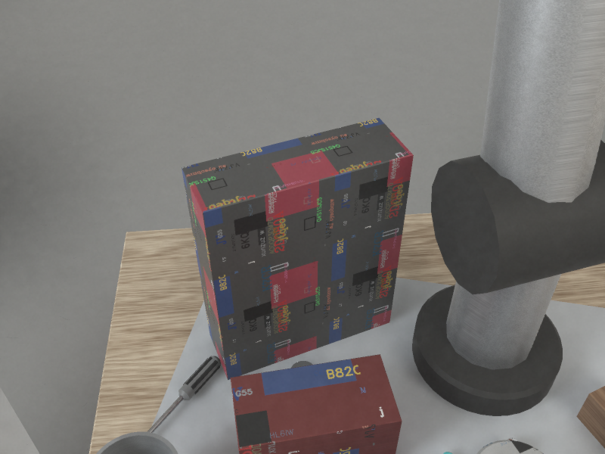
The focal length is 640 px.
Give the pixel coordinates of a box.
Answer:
(318,409)

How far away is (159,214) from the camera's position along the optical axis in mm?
1810

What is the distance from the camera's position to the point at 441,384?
0.579m

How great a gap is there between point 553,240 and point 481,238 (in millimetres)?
49

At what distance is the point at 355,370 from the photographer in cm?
53.1

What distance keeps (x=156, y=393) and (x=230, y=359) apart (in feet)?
0.258

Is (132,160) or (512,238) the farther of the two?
(132,160)

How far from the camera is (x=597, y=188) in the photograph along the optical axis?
454 mm

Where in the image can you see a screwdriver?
(191, 386)

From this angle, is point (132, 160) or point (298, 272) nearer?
point (298, 272)

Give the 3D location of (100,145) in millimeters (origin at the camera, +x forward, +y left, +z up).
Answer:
(2054, 653, 262)

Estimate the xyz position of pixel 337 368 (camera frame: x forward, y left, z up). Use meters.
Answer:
(0.532, -0.029, -0.119)

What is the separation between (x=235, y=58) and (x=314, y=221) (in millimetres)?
2075

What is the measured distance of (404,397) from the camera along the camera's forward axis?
1.944 ft

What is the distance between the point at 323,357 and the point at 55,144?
1696 millimetres

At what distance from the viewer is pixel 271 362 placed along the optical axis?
61.7 cm

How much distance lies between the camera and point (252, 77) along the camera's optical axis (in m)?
2.361

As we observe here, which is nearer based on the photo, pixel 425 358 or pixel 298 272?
pixel 298 272

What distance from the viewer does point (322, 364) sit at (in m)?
0.536
